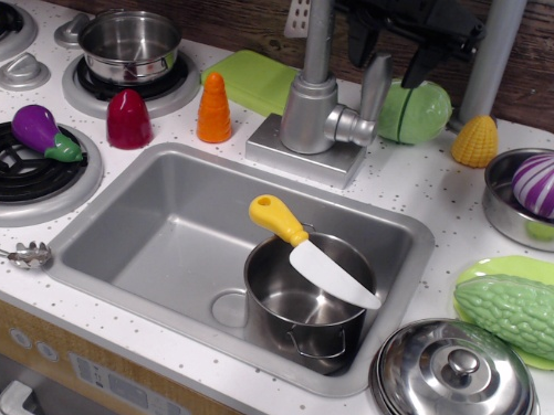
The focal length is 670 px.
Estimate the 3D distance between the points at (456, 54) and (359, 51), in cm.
7.1
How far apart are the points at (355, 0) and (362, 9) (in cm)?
0.8
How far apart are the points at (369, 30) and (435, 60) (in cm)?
6.0
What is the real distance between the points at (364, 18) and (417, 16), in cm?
4.2
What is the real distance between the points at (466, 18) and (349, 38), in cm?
8.2
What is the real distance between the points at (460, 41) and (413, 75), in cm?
4.6
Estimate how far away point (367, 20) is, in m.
0.475
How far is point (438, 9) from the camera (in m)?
0.452
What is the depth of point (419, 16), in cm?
44.4
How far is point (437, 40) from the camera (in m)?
0.461
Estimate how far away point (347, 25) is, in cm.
48.4
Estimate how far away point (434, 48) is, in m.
0.461
